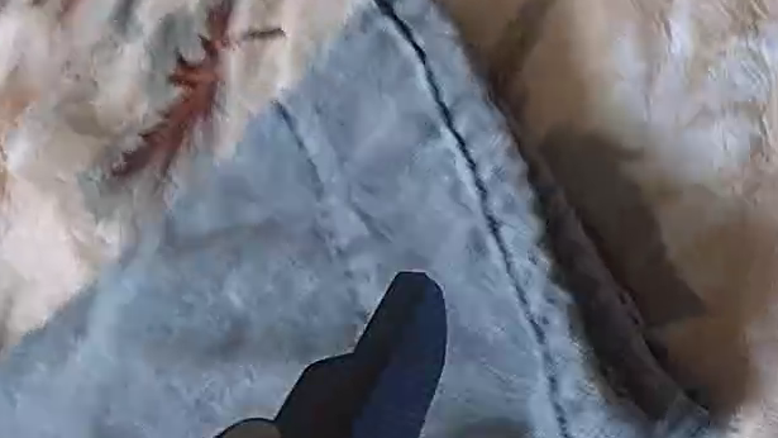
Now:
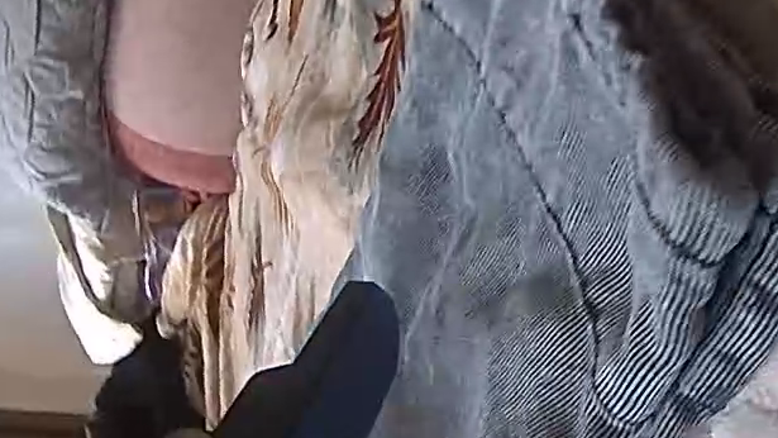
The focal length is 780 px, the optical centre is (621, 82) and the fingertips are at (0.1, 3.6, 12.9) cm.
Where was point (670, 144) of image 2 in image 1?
[601, 385]
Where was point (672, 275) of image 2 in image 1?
out of view
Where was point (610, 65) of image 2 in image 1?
[532, 288]
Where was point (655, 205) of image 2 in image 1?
[573, 427]
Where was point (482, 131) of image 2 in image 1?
[303, 253]
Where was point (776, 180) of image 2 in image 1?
[662, 422]
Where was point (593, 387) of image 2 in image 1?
out of view
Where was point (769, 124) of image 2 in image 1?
[662, 376]
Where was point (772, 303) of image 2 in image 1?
out of view
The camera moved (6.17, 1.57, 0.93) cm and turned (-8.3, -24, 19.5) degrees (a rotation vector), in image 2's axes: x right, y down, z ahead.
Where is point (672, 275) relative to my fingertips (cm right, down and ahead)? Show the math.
Same point in image 1: out of view, so can't triangulate
Estimated depth: about 13.4 cm
Right of the camera = (x - centre x) * depth / focal length = (672 - 621) * 13.4 / 780 = 0.9 cm
Down from the camera = (y - centre y) * depth / focal length = (275 - 82) * 13.4 / 780 = 3.3 cm
From the fingertips = (right, down, depth) - fingertips = (0.9, 3.3, 13.4) - (0.1, 3.6, 12.9) = (0.8, -0.3, 0.5) cm
Would closing now pinch that exact spot? maybe
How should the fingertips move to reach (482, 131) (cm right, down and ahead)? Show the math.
Same point in image 1: (303, 253)
Lens distortion: large, but it has little effect on this depth
Corrected for the turn = (303, 253) rotated by (8.3, 24, -19.5) degrees = (693, 166)
Disparity in x = 693 - 482 = 211 px
Pixels from centre = 693 - 621 = 72 px
Depth = (focal length * move right - pixels from centre * move ahead) / disparity = (780 * 6.17 - 72 * 0.93) / 211 = (4812.6 - 66.96) / 211 = 4745.64 / 211 = 22.5 cm
Right of the camera = (x - centre x) * depth / focal length = (482 - 621) * 22.5 / 780 = -4.0 cm
Down from the camera = (y - centre y) * depth / focal length = (131 - 82) * 22.5 / 780 = 1.4 cm
From the fingertips = (right, down, depth) - fingertips = (-4.0, 1.4, 22.5) - (0.1, 3.6, 12.9) = (-4.1, -2.2, 9.6) cm
Would closing now pinch that exact spot? no
